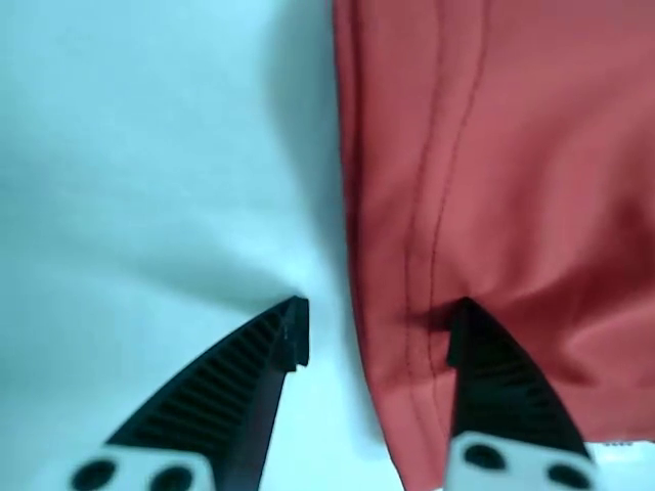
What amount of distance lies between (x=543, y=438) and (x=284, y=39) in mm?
90

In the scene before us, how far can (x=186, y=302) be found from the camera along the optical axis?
13.5cm

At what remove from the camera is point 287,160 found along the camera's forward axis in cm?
11.1

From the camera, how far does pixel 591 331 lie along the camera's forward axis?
129 millimetres

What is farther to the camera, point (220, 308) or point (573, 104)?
point (220, 308)

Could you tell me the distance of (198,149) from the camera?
4.27 inches

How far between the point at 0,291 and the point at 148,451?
86 mm

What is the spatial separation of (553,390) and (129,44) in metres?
0.110

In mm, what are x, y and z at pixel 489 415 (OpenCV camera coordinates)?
(30, 31, 85)

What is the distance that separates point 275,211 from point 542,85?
67 millimetres

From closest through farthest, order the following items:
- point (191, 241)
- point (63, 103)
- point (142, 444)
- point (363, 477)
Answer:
point (142, 444) < point (63, 103) < point (191, 241) < point (363, 477)

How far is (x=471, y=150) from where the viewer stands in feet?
0.348

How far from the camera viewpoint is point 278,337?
0.112 m

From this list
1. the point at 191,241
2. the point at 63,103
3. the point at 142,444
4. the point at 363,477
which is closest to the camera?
the point at 142,444

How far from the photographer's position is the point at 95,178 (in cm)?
11.2

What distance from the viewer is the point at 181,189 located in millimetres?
114

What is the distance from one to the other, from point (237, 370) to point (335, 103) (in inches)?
2.45

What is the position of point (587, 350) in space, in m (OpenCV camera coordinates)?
(0.074, 0.030, 0.133)

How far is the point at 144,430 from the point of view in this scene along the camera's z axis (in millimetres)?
83

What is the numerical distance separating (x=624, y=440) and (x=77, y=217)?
0.186 meters

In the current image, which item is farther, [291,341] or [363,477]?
[363,477]

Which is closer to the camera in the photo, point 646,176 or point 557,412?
point 557,412

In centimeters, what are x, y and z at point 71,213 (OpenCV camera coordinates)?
(-6.5, -0.8, 11.8)
